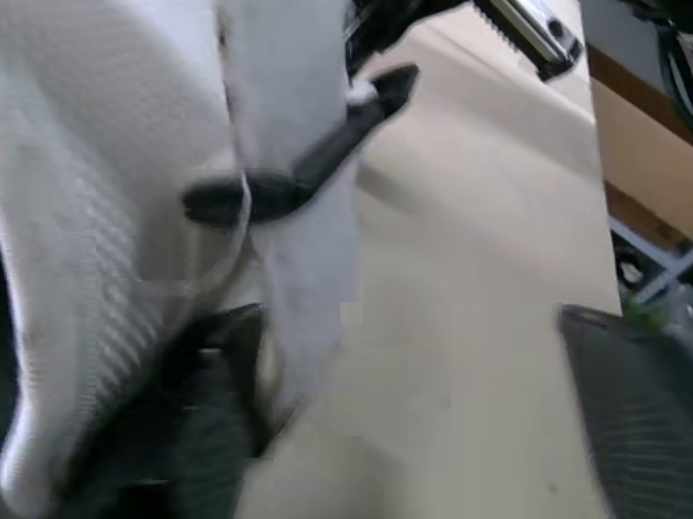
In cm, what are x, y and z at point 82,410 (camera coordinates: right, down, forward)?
(-3.0, 1.7, 6.1)

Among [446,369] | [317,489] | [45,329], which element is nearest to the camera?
[45,329]

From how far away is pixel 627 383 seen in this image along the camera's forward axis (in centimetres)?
7.4

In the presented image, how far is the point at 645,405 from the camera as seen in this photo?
68mm

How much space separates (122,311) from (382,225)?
126 millimetres

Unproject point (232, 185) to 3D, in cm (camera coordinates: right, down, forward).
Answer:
(-1.5, -0.9, 7.1)

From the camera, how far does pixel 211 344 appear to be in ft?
0.25

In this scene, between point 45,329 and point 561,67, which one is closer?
point 45,329

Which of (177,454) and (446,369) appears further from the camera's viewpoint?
(446,369)

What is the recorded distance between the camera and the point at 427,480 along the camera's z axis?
12.6cm

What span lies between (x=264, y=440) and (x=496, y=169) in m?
0.18

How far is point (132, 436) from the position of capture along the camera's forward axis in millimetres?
61

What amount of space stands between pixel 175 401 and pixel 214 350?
0.01 m

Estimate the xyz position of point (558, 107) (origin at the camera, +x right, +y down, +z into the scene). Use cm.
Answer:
(13.2, -9.4, 33.7)

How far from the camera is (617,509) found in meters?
0.08

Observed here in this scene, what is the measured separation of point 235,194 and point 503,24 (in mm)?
126

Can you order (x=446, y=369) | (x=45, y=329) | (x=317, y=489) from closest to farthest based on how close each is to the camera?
(x=45, y=329), (x=317, y=489), (x=446, y=369)

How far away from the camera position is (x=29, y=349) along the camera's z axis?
2.22 inches

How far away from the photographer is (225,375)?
0.245ft

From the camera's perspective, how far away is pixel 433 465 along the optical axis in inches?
5.14

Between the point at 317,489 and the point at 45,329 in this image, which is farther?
the point at 317,489

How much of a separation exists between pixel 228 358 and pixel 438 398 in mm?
83
